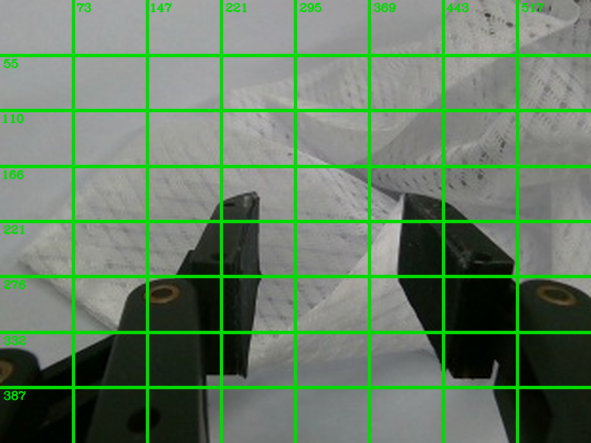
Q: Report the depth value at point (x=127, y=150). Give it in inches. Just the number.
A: 6.6
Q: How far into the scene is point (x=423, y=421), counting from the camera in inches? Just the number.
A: 6.3
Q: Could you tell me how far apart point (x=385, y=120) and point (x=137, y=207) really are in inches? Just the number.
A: 5.2
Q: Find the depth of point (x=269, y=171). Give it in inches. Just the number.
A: 7.1
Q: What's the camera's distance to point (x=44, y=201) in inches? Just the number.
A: 5.9
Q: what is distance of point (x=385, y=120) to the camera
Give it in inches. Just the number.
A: 8.5
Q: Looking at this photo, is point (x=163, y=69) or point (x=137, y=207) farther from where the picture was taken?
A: point (x=163, y=69)
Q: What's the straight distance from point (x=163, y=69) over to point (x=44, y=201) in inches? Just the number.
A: 3.2
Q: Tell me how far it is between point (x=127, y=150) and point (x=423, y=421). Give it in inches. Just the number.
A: 6.3
